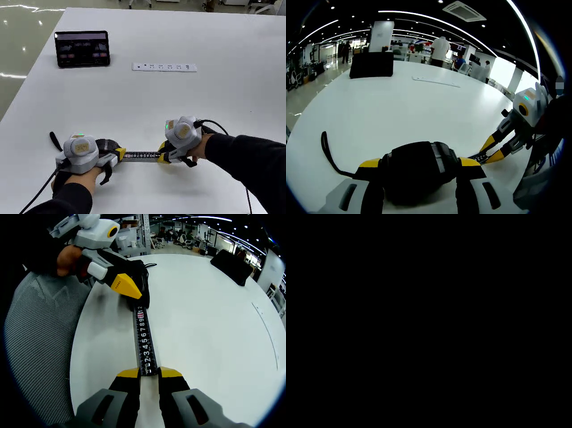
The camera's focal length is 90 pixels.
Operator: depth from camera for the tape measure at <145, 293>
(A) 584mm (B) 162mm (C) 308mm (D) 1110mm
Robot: (B) 162mm
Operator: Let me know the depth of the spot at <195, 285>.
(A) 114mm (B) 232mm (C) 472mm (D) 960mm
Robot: (B) 232mm
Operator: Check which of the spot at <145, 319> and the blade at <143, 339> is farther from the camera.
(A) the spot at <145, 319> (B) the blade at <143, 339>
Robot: (A) the spot at <145, 319>
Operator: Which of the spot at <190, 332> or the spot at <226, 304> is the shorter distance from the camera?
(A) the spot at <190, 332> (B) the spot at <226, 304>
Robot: (A) the spot at <190, 332>
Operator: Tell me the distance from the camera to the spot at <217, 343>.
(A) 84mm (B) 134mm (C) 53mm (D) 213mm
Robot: (B) 134mm
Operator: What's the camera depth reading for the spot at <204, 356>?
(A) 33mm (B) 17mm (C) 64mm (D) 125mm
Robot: (D) 125mm
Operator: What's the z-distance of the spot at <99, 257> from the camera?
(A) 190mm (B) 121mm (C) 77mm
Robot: (B) 121mm
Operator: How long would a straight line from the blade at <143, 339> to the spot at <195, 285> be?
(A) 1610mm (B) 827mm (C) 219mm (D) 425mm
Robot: (C) 219mm
